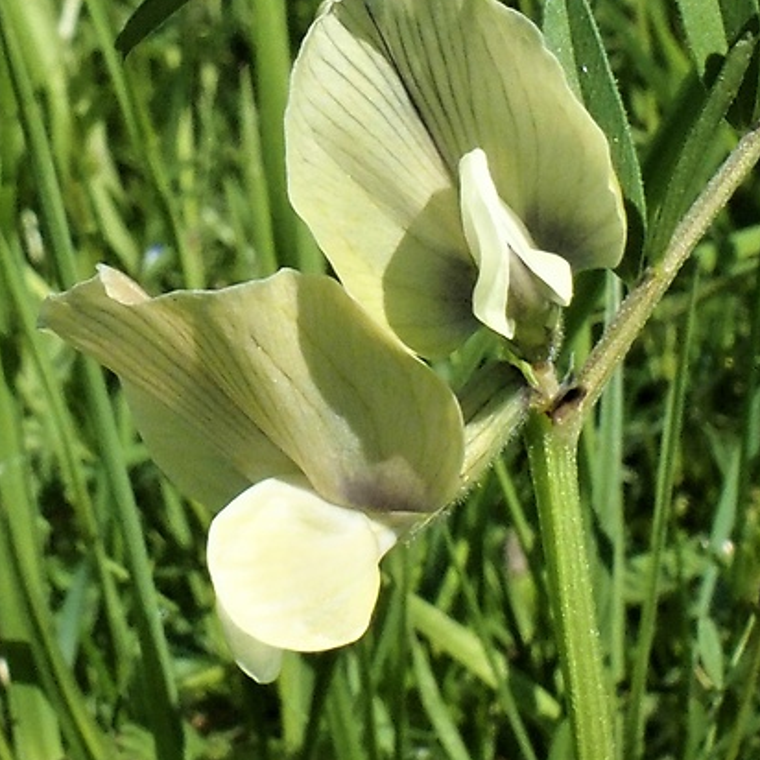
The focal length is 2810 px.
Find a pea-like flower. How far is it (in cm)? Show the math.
Location: (277, 439)
Edge pixels: (104, 266), (377, 594)
Span in pixels = √((377 - 104)² + (594 - 266)²) = 427 px
Physical span ≈ 2.3 cm
Distance = focal length × physical span / span in pixels = 2810 × 2.3 / 427 = 15.1 cm
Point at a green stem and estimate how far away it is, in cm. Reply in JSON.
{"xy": [570, 591], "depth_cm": 15.7}
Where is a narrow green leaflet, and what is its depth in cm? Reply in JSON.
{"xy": [594, 89], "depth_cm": 16.6}
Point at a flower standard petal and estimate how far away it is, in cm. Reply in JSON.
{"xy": [415, 141], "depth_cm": 15.2}
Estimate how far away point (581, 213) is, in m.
0.15
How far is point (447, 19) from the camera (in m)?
0.15
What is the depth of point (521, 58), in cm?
14.6
